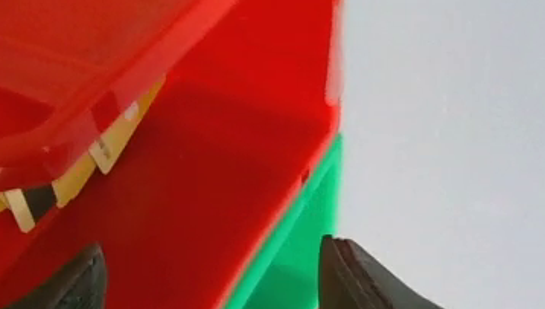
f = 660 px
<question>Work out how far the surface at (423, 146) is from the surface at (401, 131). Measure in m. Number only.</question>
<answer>0.020</answer>
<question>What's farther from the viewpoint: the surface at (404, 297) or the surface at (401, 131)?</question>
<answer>surface at (401, 131)</answer>
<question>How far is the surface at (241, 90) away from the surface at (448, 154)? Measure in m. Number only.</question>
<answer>0.254</answer>
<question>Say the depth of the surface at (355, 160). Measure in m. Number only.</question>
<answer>0.545</answer>
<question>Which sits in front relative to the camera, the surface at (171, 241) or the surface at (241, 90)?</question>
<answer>surface at (171, 241)</answer>
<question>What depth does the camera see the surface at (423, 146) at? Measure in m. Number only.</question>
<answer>0.500</answer>
